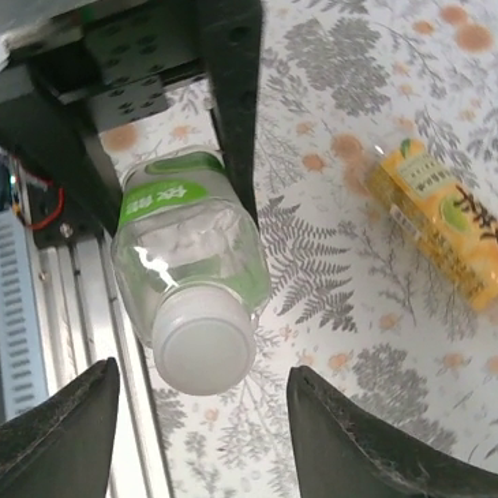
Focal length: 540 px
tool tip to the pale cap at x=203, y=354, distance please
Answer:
Around 0.6 inches
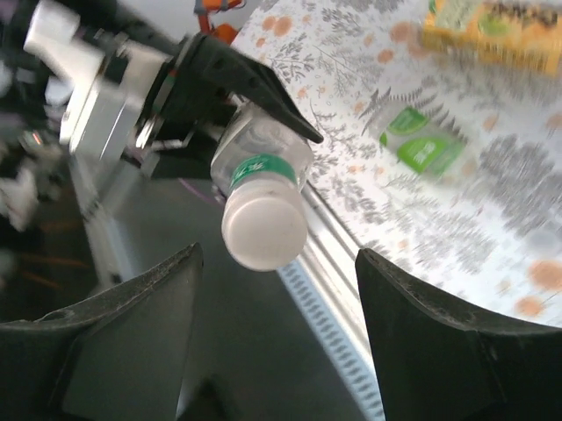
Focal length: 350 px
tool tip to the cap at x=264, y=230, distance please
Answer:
Around 0.6 inches
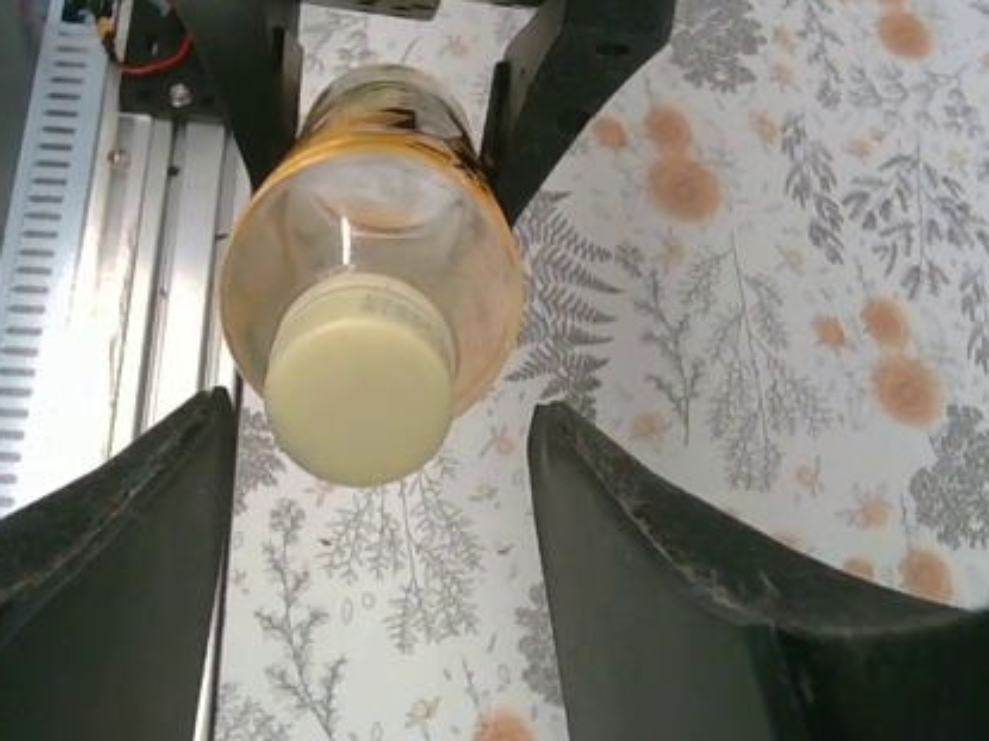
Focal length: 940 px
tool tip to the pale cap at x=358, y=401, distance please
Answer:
Around 0.3 inches
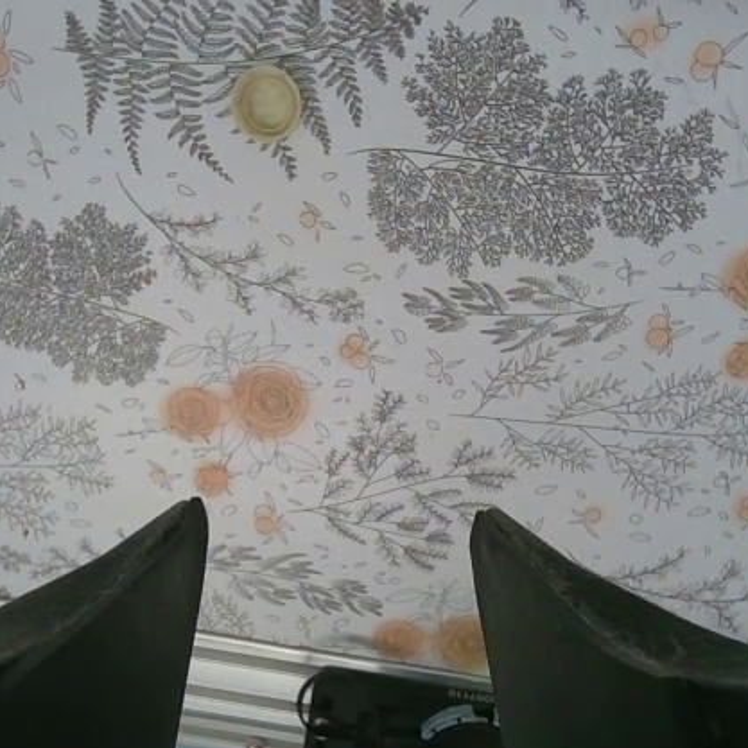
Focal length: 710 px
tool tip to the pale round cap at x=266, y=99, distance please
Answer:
Around 9.2 inches
